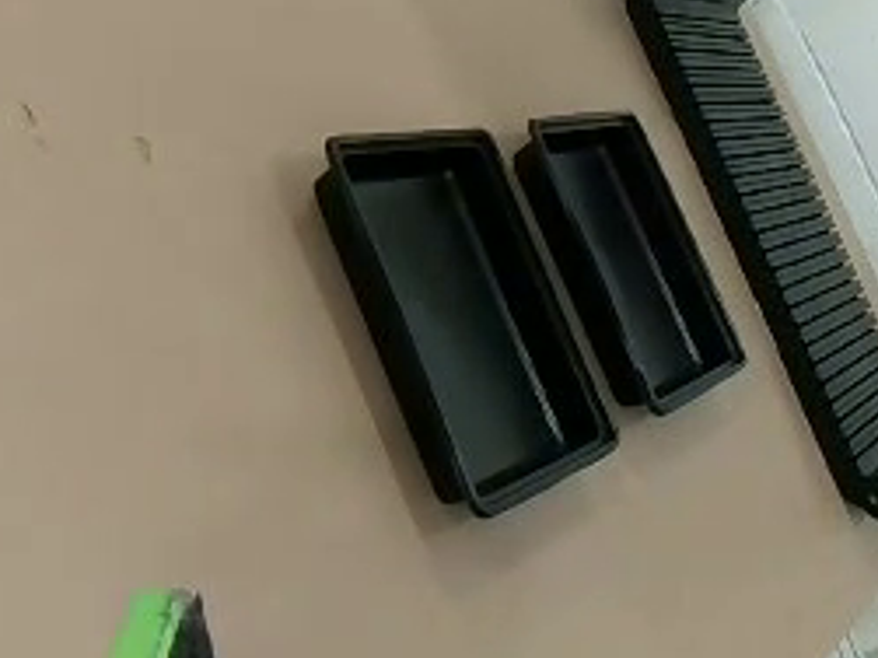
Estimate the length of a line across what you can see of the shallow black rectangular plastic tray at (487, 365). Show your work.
True size ≈ 18.7 cm
Opposite edges: (390, 137), (537, 493)
Size in the image = √((537 - 390)² + (493 - 137)²) = 385 px
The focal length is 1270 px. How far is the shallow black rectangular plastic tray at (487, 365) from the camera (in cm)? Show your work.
Distance = focal length × true size / size in the image = 1270 × 18.7 / 385 = 61.7 cm
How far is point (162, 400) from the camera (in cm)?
46.9
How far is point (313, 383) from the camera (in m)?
0.540
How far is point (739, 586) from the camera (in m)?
0.753
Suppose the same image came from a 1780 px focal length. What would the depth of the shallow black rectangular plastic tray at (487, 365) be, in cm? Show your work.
Distance = focal length × true size / size in the image = 1780 × 18.7 / 385 = 86.5 cm
